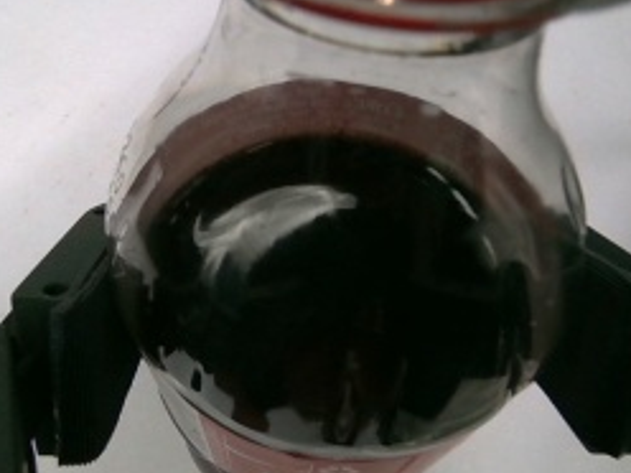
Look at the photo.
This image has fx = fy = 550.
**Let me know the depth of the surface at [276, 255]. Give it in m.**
0.066

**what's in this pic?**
A close-up from above of a clear container with dark liquid inside, sitting between two black gripper jaws against a whitish background.

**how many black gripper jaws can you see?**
There are two, one on the left and one on the right.

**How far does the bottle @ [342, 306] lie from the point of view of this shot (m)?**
0.067

